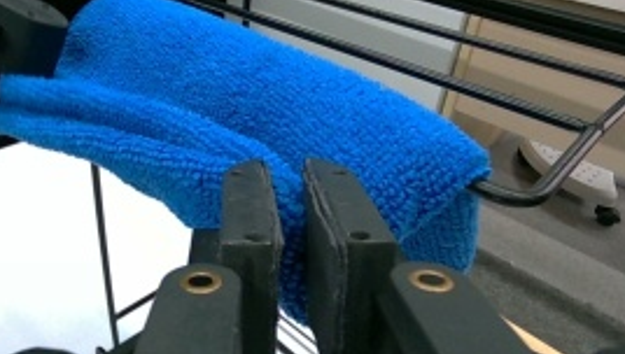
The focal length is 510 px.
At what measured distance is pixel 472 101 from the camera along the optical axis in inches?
56.83

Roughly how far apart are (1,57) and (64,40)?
0.85 inches

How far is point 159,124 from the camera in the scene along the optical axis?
132 millimetres

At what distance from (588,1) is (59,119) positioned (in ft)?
4.081

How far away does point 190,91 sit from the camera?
0.494 feet

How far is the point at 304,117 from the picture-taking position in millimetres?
121

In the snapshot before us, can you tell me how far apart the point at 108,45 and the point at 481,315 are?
14.5 cm

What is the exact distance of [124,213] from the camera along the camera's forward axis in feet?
1.625

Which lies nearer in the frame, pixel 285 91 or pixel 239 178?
pixel 239 178

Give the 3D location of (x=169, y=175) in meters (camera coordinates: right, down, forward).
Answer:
(-0.036, 0.000, 0.123)

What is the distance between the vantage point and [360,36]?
1.544 m

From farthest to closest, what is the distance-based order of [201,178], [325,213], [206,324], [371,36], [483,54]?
[371,36] > [483,54] > [201,178] > [325,213] > [206,324]

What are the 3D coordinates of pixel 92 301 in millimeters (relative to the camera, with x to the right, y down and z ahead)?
(-181, 103, 397)

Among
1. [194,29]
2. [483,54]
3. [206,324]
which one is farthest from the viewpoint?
[483,54]

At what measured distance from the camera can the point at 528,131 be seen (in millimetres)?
1388

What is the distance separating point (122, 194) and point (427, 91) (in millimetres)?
1115

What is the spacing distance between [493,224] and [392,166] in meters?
1.590

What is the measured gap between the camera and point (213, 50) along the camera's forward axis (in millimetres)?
155

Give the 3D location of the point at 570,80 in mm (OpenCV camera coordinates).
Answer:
(601, -230, 1288)

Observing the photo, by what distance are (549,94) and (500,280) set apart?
1.600 ft

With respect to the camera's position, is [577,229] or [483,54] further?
[577,229]

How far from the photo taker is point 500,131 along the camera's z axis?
78.50 inches

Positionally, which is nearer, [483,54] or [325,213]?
[325,213]
